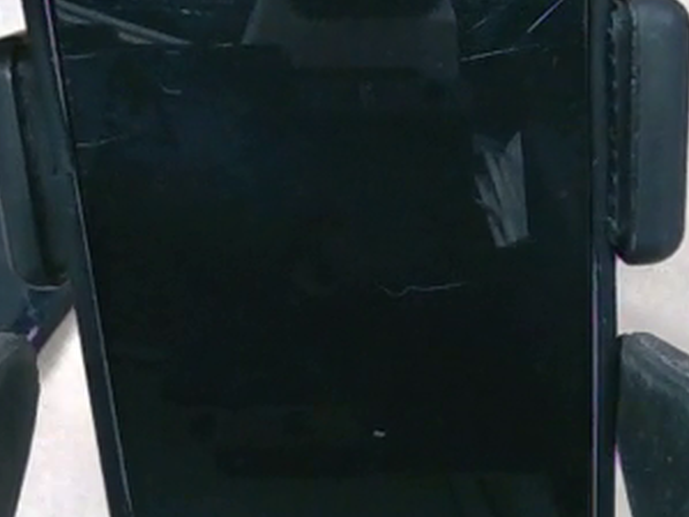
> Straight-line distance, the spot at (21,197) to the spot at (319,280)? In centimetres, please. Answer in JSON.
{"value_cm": 4.2}
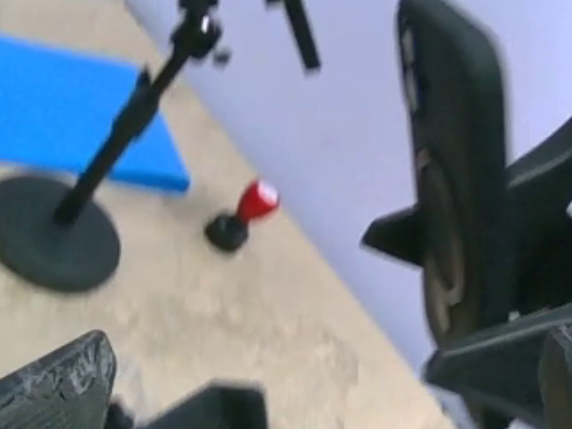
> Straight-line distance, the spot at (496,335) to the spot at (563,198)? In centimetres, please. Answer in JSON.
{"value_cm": 10.2}
